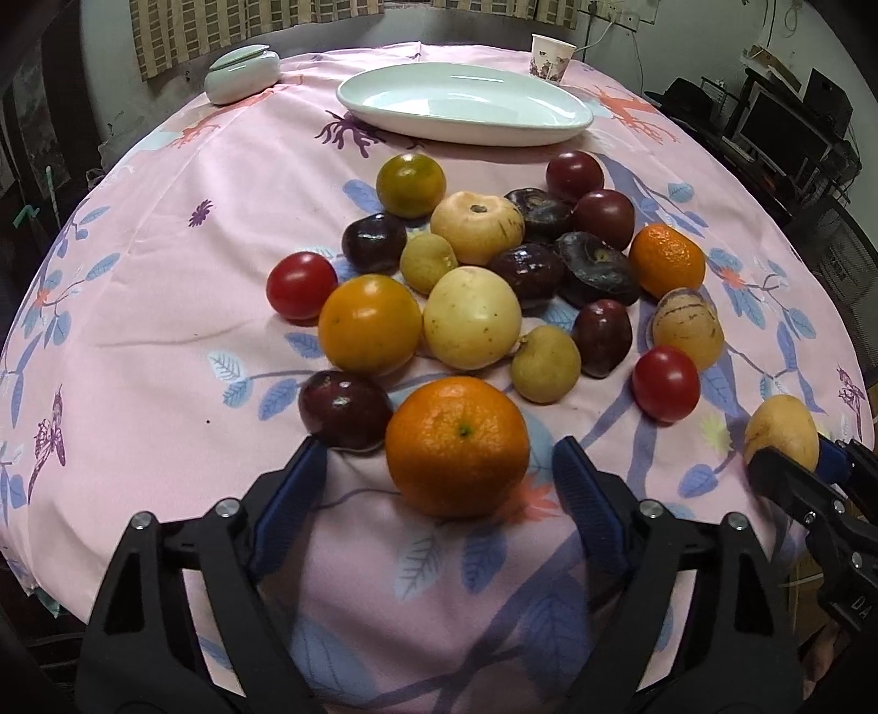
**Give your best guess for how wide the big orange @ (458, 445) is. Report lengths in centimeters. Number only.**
4

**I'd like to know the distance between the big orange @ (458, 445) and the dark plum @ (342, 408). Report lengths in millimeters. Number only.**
38

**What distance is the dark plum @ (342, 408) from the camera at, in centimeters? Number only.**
10

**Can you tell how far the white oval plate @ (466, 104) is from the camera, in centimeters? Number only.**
29

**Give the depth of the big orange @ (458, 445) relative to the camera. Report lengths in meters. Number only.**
0.09

